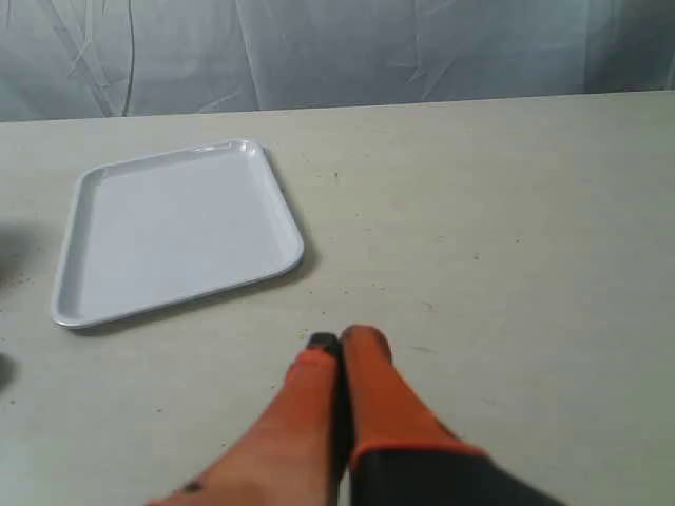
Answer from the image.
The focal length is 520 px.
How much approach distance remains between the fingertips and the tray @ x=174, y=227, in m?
Close to 0.348 metres.

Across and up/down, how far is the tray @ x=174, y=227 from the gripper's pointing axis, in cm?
The gripper should go 14.5 centimetres to the left and 9.0 centimetres down.

